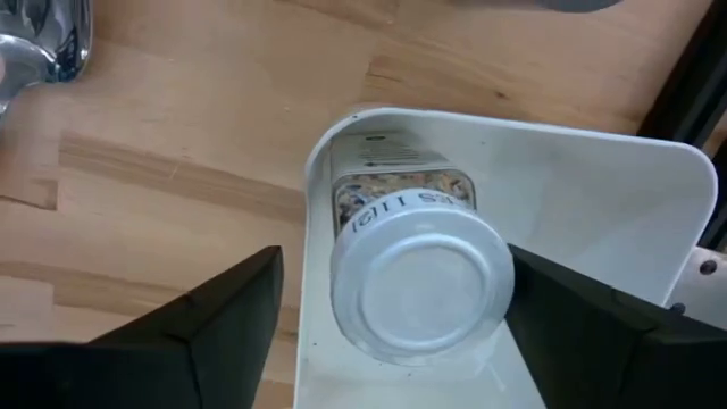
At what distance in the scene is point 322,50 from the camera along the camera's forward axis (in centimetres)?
16.9

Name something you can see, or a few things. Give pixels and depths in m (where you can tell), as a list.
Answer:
- small spice jar [415,267]: 0.086 m
- white tray [591,216]

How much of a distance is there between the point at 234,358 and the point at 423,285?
0.044 meters

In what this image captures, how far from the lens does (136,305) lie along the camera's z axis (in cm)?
20.8

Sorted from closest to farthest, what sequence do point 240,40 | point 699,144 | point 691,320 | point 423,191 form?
point 691,320 → point 423,191 → point 240,40 → point 699,144

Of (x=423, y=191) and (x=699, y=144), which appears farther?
(x=699, y=144)

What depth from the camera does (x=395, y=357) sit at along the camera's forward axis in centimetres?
9.4

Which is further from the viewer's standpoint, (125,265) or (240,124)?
(125,265)

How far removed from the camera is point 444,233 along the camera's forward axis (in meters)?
0.084

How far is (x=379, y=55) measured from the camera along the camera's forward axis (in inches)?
6.76

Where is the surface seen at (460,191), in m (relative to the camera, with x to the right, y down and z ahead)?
(0.028, -0.003, 0.108)

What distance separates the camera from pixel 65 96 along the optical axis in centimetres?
16.5

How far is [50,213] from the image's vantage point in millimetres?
183

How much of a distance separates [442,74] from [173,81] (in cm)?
12.5

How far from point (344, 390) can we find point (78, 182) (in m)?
0.194

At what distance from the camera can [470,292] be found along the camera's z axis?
0.089 m

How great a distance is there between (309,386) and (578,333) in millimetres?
200

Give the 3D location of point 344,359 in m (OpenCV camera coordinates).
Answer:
(-0.011, 0.099, 0.234)
